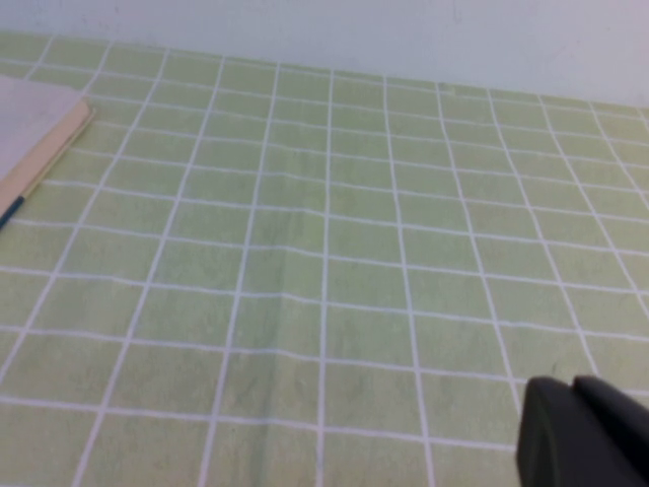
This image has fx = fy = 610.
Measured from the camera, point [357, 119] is 19.4 in away.
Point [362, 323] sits 12.8 in from the camera.
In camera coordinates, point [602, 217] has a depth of 17.1 in.
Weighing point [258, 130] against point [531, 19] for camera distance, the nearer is point [258, 130].
